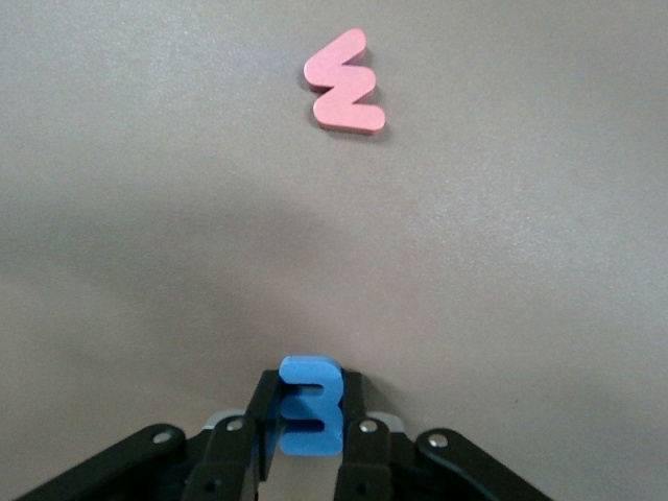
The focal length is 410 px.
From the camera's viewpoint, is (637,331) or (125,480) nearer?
(125,480)

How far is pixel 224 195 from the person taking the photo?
0.491 feet

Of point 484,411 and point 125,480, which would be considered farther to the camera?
point 484,411

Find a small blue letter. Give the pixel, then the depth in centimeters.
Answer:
(310, 405), 14.4 centimeters

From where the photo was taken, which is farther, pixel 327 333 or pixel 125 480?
pixel 327 333

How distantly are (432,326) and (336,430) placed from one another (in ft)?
0.169

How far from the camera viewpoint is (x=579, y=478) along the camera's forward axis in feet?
0.510

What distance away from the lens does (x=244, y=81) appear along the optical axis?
5.78 inches

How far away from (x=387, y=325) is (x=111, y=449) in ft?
0.310

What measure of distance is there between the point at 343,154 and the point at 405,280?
0.052 metres

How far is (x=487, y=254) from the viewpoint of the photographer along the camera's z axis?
15.0cm

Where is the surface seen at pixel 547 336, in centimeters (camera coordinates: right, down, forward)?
(7.9, 3.1, 15.2)

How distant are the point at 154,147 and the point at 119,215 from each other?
29 millimetres

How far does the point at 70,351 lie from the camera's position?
154mm

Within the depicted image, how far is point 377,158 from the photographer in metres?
0.148

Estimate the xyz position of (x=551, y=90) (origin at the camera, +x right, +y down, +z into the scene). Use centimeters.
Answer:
(7.8, -6.0, 14.6)

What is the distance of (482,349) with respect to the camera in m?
0.152

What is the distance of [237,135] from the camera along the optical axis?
14.8cm
